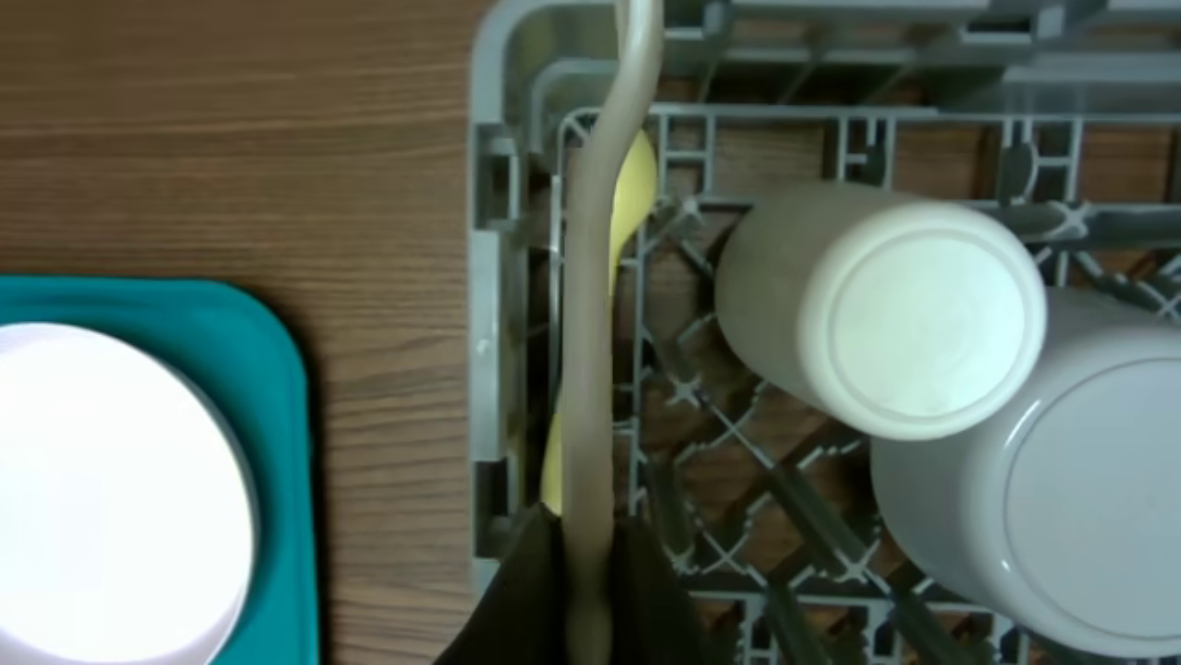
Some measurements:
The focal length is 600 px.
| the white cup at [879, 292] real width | 5.6 cm |
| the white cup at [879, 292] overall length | 10.0 cm |
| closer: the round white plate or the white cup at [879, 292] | the white cup |
